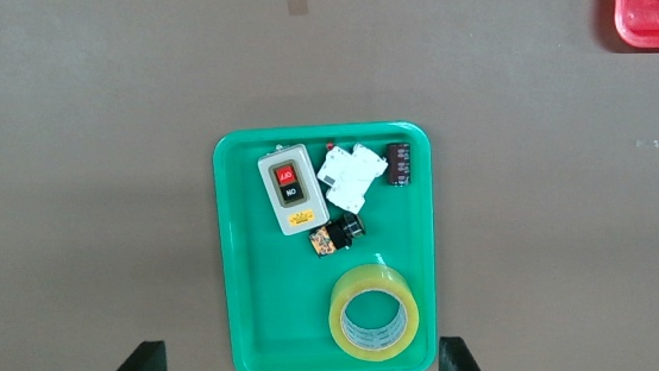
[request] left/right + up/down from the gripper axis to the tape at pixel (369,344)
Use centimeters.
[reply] Right 5.4 cm, down 18.9 cm
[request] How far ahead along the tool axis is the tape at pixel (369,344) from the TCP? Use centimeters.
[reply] 40.3 cm
